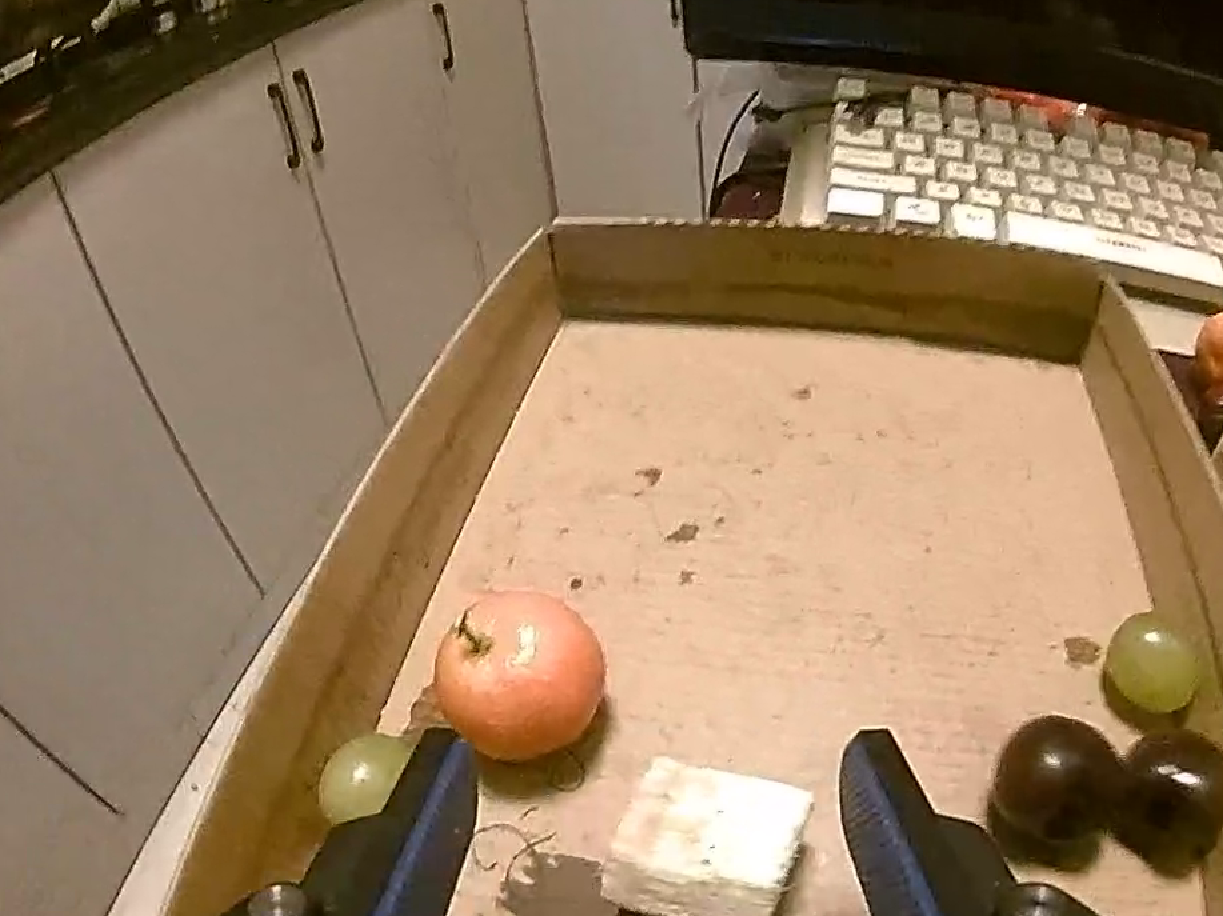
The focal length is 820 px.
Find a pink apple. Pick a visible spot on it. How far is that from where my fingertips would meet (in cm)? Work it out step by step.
Where the fingertips would meet: at (656, 747), depth ≈ 13.1 cm
Pink apple: at (520, 675), depth ≈ 15.8 cm
Forward = object depth - fingertip depth = 15.8 - 13.1 = 2.7 cm
Right of the fingertips ≈ -2.7 cm
Down from the fingertips ≈ -0.7 cm
Total distance = √(forward² + right² + down²) = √(2.7² + (-2.7)² + (-0.7)²) = 3.9 cm
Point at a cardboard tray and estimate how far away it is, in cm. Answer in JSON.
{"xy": [1174, 459], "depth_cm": 19.5}
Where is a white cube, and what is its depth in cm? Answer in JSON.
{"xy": [707, 866], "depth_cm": 12.8}
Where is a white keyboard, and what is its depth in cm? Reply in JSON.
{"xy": [1134, 219], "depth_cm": 30.2}
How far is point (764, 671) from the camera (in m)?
0.187
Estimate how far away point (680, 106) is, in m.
1.529
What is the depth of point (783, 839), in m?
0.130
